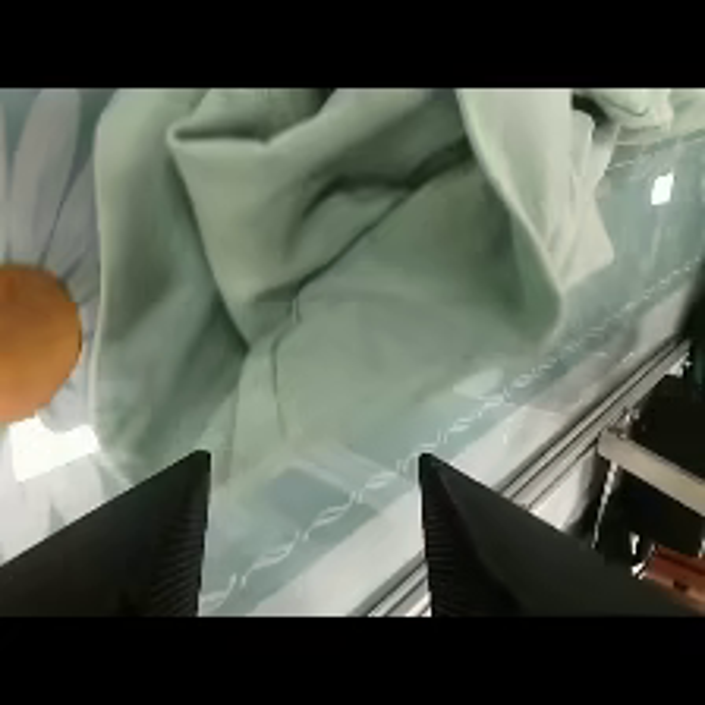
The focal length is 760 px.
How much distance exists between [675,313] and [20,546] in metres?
0.60

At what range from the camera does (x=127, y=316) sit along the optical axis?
204mm

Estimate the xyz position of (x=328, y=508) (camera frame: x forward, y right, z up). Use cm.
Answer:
(31.9, 0.0, -6.1)

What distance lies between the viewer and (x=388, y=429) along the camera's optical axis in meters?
0.34

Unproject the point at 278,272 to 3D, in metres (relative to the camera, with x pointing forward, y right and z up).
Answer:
(0.225, -0.015, 0.028)

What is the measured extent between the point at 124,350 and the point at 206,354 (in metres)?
0.03

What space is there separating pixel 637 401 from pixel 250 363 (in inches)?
17.52

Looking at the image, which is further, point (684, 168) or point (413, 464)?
point (684, 168)

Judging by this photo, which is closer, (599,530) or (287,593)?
(287,593)

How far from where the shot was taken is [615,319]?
53.6cm

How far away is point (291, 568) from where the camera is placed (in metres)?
0.31

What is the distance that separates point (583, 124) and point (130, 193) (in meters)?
0.15

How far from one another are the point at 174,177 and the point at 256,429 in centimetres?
9.5

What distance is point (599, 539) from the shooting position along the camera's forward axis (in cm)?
65.3

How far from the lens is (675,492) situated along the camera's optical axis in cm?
55.8

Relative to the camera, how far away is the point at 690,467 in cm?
56.7

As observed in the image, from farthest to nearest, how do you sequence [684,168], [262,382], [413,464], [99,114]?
[684,168]
[413,464]
[262,382]
[99,114]

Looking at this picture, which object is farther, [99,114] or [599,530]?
[599,530]

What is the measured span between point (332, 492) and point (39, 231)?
17.5 cm

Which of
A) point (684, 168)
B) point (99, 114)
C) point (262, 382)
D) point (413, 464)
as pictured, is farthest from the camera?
point (684, 168)

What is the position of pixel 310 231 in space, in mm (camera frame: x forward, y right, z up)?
(226, -6, 40)

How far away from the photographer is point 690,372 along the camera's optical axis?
685 millimetres

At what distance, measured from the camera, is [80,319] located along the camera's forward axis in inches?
7.68
